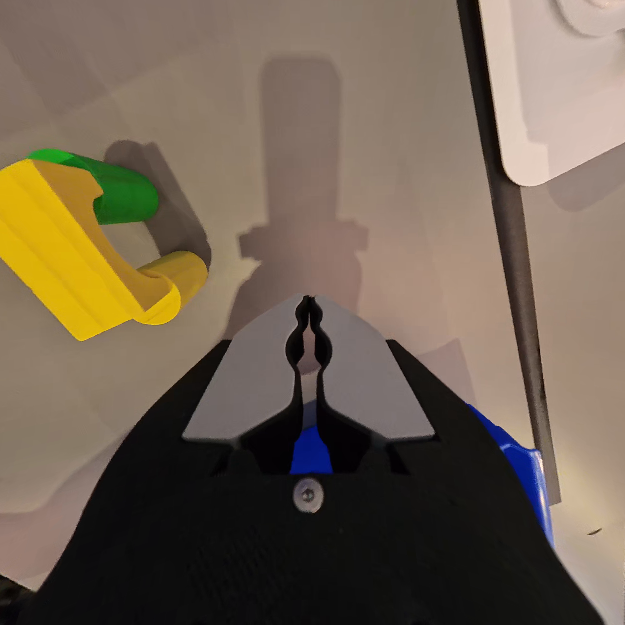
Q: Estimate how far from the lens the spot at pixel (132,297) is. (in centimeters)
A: The spot at pixel (132,297) sits about 10.5 cm away.
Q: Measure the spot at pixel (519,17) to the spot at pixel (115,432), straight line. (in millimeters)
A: 420 mm or so.
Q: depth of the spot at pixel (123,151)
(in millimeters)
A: Estimated at 160 mm.
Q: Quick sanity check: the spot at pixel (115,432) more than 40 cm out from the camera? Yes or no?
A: No
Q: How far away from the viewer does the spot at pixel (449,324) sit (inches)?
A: Estimated at 9.4 in.
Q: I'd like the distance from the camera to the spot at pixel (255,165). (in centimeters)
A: Close to 17.3 cm.
